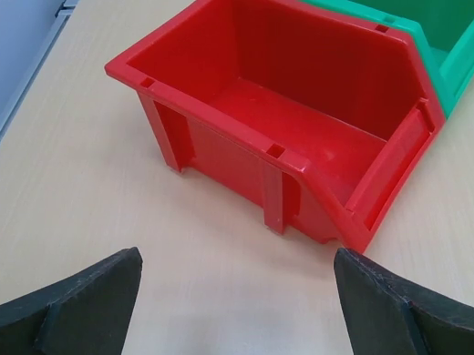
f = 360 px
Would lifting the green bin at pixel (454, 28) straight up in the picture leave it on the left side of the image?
No

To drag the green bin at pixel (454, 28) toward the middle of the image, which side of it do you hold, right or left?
Left

